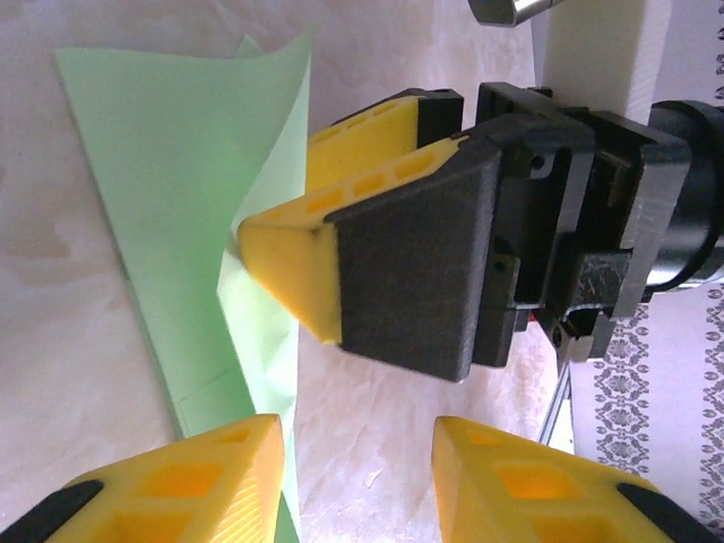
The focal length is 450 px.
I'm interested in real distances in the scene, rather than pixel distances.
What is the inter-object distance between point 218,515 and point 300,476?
0.14 m

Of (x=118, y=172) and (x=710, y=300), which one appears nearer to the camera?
(x=118, y=172)

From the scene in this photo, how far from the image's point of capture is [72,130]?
4.47 inches

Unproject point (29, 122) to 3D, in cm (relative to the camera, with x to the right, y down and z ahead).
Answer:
(-7.8, -3.7, 10.6)

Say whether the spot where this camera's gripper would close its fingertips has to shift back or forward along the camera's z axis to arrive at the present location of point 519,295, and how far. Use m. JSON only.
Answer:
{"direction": "forward", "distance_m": 0.020}

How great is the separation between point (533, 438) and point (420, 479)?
0.966 ft

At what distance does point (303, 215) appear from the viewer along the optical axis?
0.11 metres

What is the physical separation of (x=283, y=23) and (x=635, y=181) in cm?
14.5

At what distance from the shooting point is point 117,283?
123 mm

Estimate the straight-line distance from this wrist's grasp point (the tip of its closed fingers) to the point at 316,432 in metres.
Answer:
0.11

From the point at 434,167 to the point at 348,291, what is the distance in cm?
3.3

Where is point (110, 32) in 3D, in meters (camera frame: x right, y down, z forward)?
(-0.067, -0.067, 0.121)

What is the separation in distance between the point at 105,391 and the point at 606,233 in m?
0.13

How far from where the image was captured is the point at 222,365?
0.501 ft

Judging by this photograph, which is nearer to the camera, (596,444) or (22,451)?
(22,451)

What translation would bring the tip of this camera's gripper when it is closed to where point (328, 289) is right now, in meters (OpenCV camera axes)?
(-0.007, -0.031, 0.009)

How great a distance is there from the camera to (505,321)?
0.11 meters

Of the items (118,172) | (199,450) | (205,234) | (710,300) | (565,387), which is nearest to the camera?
(199,450)

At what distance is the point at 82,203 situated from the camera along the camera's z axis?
115mm

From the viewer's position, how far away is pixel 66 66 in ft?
0.37

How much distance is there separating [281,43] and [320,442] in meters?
0.17

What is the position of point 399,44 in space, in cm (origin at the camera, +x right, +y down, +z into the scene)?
(2.6, -13.1, 25.2)

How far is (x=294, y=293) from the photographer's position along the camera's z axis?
112mm

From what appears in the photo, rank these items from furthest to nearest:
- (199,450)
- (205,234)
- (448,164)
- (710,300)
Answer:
(710,300), (205,234), (448,164), (199,450)

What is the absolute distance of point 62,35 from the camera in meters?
0.11

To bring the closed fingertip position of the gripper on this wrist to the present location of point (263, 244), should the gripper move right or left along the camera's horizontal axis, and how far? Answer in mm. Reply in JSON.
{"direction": "left", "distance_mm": 24}
